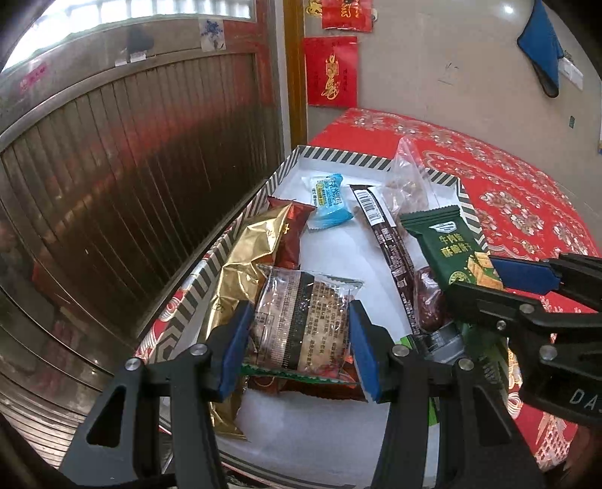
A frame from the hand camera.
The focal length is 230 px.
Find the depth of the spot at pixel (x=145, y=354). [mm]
109 mm
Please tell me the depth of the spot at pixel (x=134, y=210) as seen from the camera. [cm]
31.1 cm
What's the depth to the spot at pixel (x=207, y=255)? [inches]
6.4 in
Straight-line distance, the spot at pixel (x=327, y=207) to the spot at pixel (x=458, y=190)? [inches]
7.1 in
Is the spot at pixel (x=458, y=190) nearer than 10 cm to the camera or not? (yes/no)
No
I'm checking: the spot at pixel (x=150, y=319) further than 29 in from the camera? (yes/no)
No
